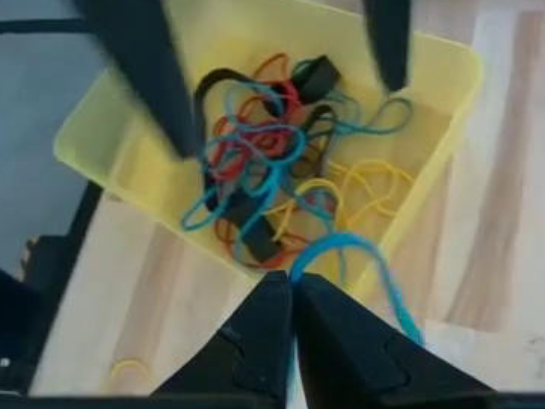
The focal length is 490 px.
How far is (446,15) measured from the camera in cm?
38.8

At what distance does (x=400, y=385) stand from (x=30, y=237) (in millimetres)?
1635

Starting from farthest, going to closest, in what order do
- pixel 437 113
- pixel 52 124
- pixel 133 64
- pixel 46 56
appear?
pixel 46 56 → pixel 52 124 → pixel 437 113 → pixel 133 64

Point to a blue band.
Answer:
(343, 242)

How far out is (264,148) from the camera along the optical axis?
37.0 centimetres

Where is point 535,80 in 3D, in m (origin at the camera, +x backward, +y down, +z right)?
(-0.347, -0.086, 0.182)

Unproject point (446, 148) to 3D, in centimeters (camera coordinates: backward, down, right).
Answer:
(-30.9, -3.5, 10.8)

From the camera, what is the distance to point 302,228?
0.353 metres

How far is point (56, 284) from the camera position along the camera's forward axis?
39.8 centimetres

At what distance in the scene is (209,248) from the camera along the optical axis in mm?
370

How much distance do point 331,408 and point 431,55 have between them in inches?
11.97

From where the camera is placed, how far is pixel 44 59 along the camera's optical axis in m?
1.789

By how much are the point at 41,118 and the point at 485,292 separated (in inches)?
66.77

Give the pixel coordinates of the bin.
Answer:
[449, 112]

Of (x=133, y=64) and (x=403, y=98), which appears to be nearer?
(x=133, y=64)

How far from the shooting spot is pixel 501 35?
367mm

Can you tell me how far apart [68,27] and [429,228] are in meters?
1.852

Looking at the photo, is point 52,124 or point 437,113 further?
point 52,124

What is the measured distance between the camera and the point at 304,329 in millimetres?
91
